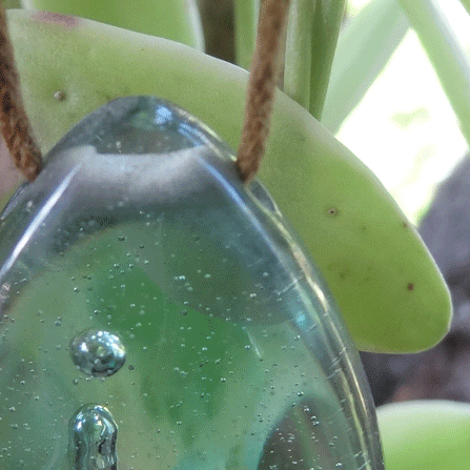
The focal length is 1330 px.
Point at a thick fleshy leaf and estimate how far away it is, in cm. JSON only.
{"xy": [289, 166], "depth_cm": 9.3}
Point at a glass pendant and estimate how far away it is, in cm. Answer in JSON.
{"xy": [144, 437], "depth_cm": 8.5}
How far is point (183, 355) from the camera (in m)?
0.09
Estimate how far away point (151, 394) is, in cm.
8.5
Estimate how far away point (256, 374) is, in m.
0.09
